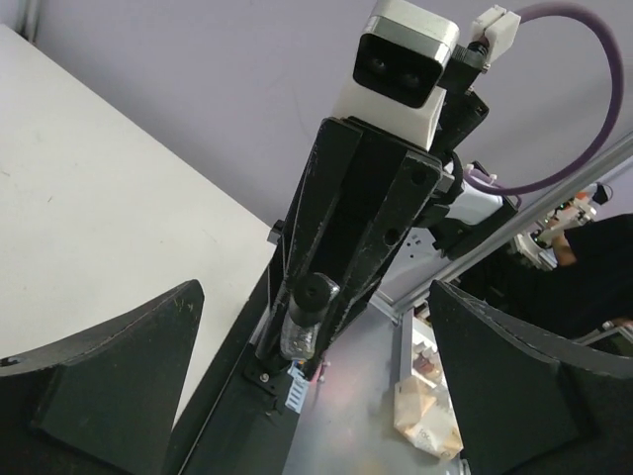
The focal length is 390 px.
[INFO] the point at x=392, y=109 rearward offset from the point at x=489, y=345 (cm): 11.6
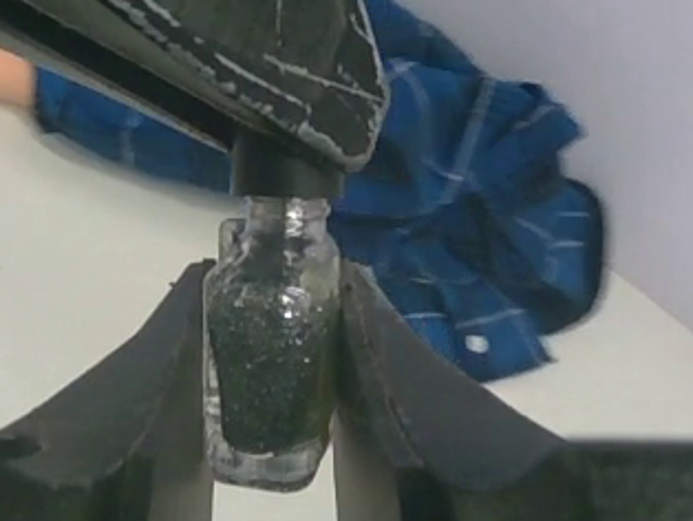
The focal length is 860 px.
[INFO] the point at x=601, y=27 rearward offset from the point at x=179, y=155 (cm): 10.6
